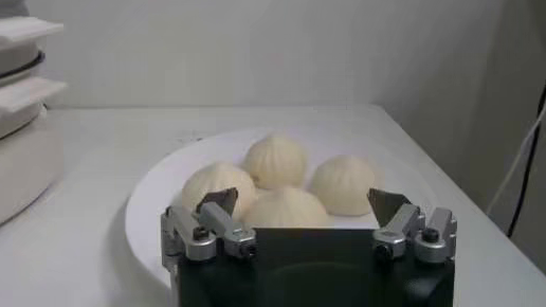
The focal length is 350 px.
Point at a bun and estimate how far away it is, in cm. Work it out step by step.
Position in the image: (278, 161)
Edges: (243, 161), (307, 161)
Apparent size = 307 - 243 = 64 px
Actual size: about 7.7 cm
Distance from the camera = focal length * actual size / apparent size = 350 * 7.7 / 64 = 42.1 cm
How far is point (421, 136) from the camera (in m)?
0.78
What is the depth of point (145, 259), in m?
0.28
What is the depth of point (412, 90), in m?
0.73
